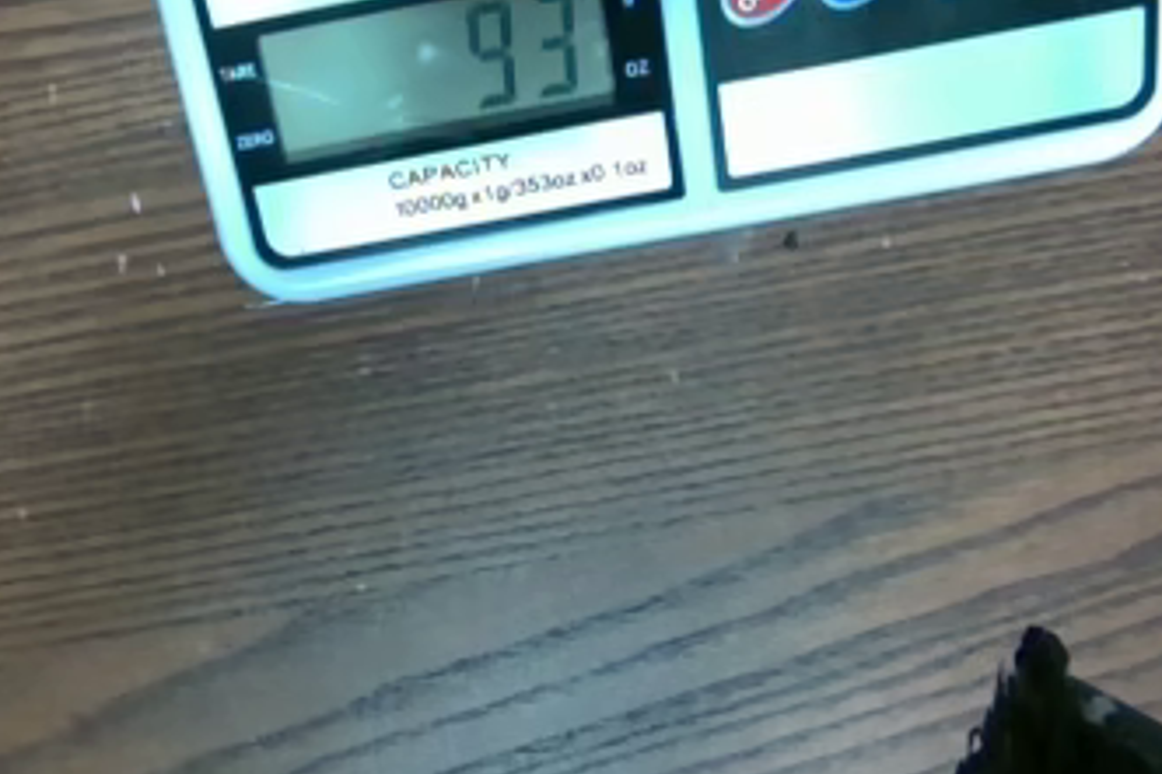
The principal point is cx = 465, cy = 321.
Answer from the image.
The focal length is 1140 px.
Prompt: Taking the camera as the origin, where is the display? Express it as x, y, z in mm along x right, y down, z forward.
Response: 2, -40, 173

